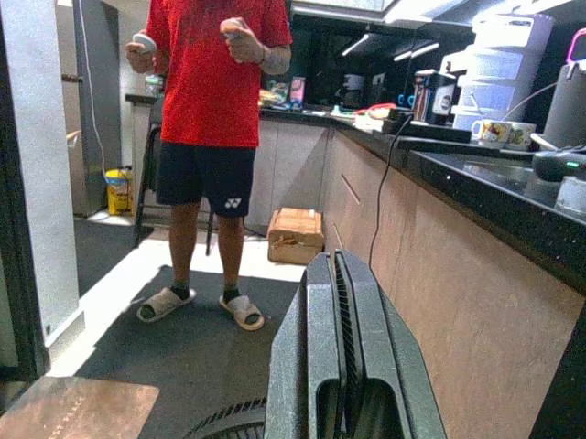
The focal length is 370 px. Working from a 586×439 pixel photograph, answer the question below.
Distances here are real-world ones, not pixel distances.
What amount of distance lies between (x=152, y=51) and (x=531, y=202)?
1044 mm

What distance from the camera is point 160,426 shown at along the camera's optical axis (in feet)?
3.140

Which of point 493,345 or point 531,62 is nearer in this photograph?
point 493,345

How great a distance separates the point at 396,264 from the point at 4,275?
0.966 metres

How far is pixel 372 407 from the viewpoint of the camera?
0.069 meters

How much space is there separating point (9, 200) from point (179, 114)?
516 mm

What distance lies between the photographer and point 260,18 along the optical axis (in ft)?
3.734

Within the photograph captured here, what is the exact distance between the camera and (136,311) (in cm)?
140.0

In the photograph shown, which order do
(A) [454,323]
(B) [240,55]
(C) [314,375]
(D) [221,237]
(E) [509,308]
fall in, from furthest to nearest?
(D) [221,237], (B) [240,55], (A) [454,323], (E) [509,308], (C) [314,375]

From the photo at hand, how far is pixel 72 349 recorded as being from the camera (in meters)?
1.177

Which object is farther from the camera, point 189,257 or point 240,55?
point 189,257

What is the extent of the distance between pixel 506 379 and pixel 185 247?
1.190 metres

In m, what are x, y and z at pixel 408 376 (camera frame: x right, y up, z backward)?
(0.022, -0.031, -0.069)

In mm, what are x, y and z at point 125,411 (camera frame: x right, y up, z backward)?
(-450, -535, -990)

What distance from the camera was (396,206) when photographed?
2.792 feet

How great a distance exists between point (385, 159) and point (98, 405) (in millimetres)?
1017

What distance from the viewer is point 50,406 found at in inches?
38.55

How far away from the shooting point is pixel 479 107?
1.230 m

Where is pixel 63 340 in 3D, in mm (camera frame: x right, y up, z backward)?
(-721, -402, -1155)

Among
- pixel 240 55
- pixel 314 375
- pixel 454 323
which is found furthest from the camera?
pixel 240 55

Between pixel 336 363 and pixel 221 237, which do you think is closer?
pixel 336 363

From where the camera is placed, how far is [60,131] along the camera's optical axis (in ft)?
3.436
